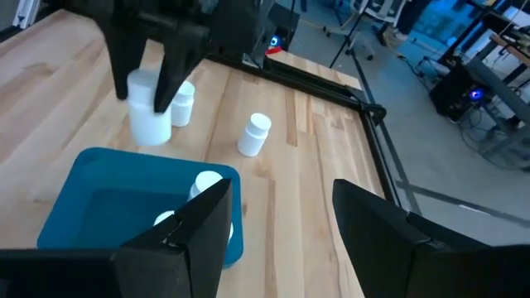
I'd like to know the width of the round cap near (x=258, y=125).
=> 3.3 centimetres
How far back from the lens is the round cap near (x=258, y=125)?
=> 42.8 centimetres
